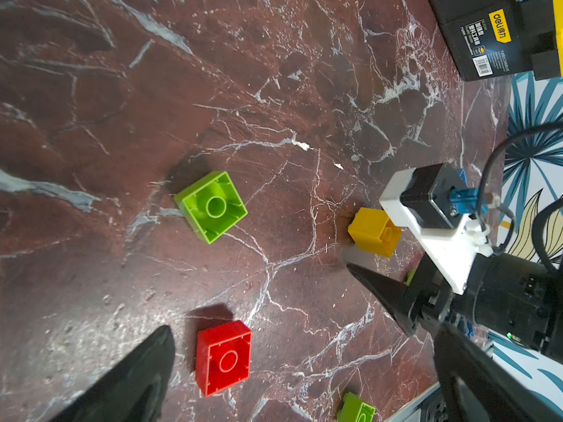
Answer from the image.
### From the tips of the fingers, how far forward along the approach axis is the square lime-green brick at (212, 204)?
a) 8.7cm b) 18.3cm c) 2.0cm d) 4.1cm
a

